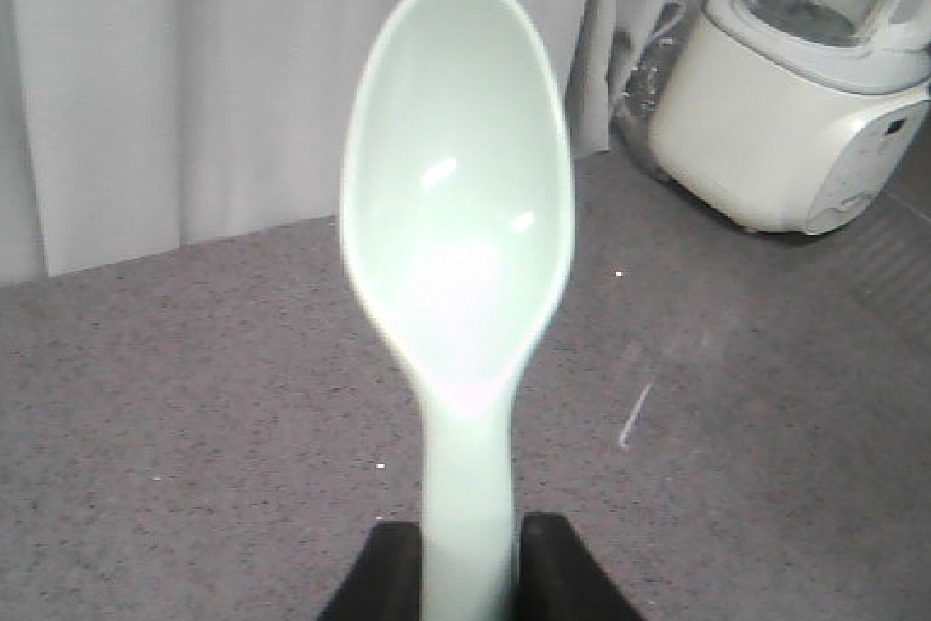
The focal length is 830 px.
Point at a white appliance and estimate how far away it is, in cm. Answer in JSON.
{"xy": [790, 111], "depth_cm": 73.1}
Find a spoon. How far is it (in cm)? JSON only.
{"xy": [458, 215], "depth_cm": 14.8}
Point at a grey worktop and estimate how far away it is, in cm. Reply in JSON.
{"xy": [145, 434], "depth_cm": 51.9}
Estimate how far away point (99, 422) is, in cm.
51.8
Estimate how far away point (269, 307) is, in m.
0.62
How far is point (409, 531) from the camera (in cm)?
11.0
